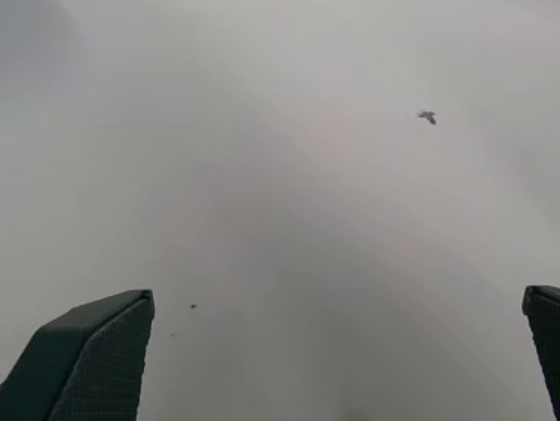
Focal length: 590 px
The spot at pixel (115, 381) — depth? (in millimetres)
81 millimetres
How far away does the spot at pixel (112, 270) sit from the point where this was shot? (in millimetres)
157 millimetres
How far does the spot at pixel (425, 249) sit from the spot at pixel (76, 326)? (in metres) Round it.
0.12 metres
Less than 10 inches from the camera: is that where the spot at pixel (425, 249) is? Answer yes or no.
yes
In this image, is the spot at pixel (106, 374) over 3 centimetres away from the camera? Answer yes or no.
yes
